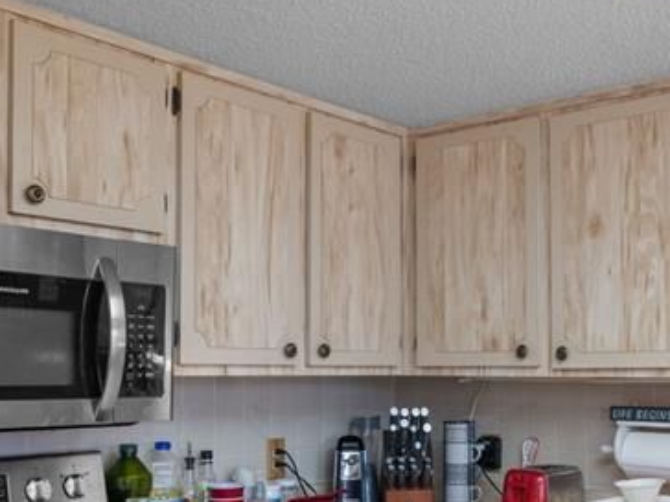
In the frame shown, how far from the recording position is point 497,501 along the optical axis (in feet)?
9.69

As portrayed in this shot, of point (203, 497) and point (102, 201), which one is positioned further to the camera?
point (203, 497)

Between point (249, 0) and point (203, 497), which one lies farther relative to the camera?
point (203, 497)

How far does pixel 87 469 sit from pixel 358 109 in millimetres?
1252

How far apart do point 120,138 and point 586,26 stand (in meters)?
1.08

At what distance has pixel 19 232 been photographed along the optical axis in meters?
2.04

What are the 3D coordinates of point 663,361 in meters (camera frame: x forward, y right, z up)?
(2.32, 0.85, -0.28)

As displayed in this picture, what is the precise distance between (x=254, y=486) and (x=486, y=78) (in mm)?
1290

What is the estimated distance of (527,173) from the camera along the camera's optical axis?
2.69m

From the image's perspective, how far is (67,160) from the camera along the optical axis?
7.12 feet

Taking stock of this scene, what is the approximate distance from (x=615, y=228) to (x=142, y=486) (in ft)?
4.62

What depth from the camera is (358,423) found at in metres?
3.06

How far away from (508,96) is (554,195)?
0.30 metres

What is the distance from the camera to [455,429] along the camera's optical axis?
283 cm

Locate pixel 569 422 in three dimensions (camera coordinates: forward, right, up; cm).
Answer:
(283, 74, -54)

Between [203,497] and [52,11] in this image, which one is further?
[203,497]

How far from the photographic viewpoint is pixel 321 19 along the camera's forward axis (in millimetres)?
2140

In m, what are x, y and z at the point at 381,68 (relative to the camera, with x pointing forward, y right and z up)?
(2.44, 0.13, 0.45)

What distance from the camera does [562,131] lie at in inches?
103

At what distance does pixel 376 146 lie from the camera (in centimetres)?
290

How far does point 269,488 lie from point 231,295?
575mm
